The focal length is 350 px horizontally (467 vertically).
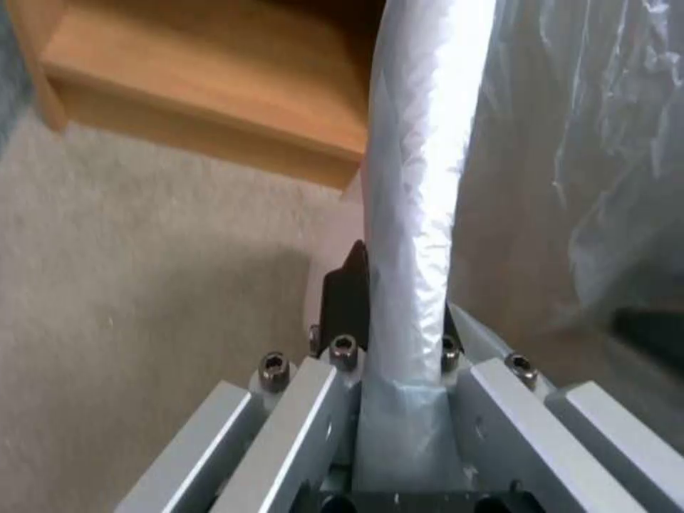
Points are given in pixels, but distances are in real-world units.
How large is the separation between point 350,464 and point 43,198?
16.08 inches

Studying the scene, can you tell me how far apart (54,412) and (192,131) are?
0.249 meters

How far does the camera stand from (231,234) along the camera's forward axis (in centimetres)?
40.2

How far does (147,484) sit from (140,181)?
1.276 ft

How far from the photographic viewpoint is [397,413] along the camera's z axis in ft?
0.305

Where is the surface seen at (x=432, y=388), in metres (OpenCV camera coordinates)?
(0.024, 0.026, 0.094)

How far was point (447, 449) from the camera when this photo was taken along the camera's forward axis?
95 mm

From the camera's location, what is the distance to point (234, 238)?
0.401 metres

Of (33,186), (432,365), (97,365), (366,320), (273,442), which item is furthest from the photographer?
(33,186)

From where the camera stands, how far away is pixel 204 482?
0.073 meters

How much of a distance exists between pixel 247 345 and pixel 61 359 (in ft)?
0.518

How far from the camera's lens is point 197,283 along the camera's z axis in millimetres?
366

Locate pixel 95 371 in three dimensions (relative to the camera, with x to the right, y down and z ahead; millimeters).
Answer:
(-219, 76, 305)

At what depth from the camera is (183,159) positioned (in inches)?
16.60

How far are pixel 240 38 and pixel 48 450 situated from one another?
38.2 centimetres

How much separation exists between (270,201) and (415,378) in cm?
36.8

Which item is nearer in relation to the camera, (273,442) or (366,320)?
(273,442)

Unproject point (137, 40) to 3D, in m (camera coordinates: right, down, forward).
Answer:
(-0.230, -0.183, 0.388)

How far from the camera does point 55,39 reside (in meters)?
0.352

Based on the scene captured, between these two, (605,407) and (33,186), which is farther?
(33,186)

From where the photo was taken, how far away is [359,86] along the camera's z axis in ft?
1.583

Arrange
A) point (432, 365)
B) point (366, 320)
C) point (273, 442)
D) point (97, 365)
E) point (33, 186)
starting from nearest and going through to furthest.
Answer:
point (273, 442) → point (432, 365) → point (366, 320) → point (97, 365) → point (33, 186)

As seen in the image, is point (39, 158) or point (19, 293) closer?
point (19, 293)
